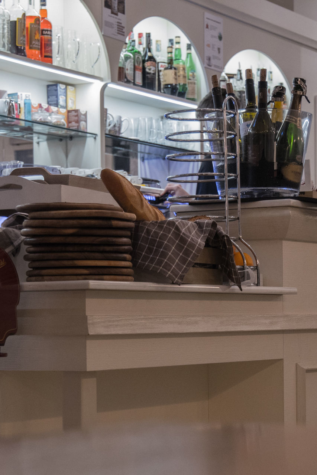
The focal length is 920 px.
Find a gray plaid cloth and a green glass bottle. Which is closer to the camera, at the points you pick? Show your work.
Gray plaid cloth: at (179, 247), depth ≈ 217.1 cm
Green glass bottle: at (292, 141), depth ≈ 265.9 cm
Comparison: 217.1 < 265.9
Answer: gray plaid cloth
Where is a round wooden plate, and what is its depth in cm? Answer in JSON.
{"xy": [75, 231], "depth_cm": 203.8}
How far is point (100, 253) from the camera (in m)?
2.060
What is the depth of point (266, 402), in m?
2.544
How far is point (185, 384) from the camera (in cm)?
251.6
